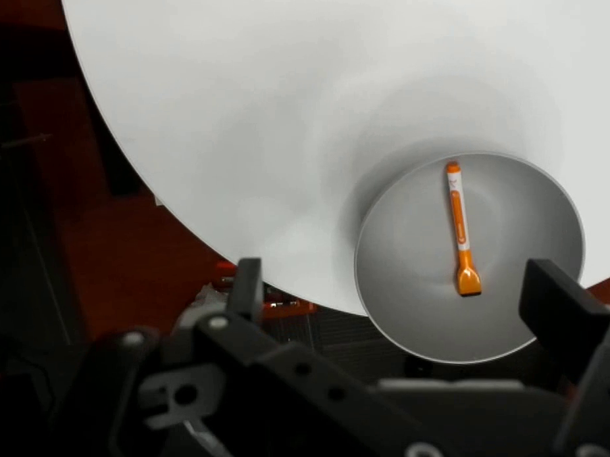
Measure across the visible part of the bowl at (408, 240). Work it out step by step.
Actual span ~ 16.4 cm
Edges: (398, 345), (530, 165)
Apparent span = sqrt((530 - 398)**2 + (345 - 165)**2) = 223 px
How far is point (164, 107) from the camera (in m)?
0.39
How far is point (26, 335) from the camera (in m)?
1.28
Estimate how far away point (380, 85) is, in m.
0.39
